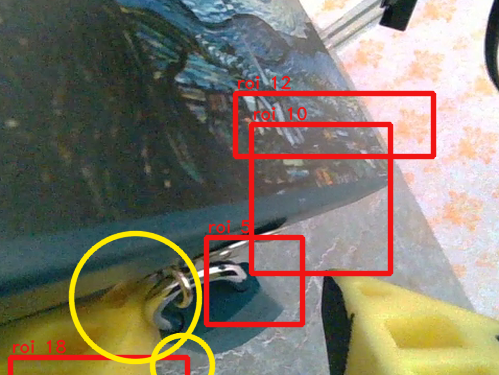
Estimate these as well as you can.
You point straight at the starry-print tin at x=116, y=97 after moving 1.6 centimeters to the left and 5.4 centimeters up.
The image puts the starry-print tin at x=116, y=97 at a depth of 5.3 centimeters.
